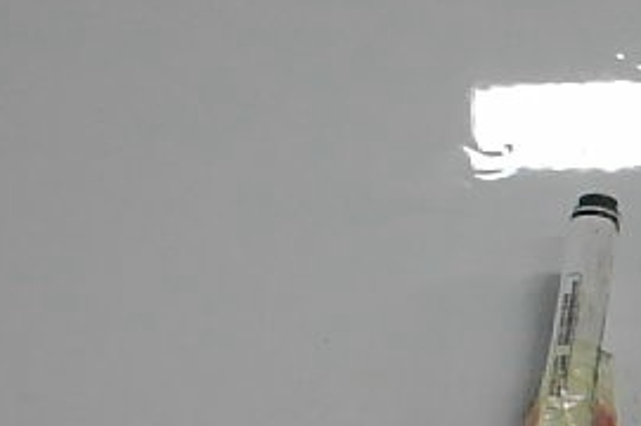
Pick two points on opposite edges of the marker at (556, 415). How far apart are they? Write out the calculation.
Actual size ≈ 1.9 cm
Endpoints: (531, 412), (597, 420)
Size in the image = √((597 - 531)² + (420 - 412)²) = 66 px
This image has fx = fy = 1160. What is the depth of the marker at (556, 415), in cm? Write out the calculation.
Depth = focal length × actual size / size in the image = 1160 × 1.9 / 66 = 33.4 cm
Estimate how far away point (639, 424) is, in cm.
36.5
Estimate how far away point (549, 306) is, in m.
0.378
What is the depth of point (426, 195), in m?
0.392
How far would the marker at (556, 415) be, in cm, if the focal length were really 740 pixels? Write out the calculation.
Depth = focal length × actual size / size in the image = 740 × 1.9 / 66 = 21.3 cm
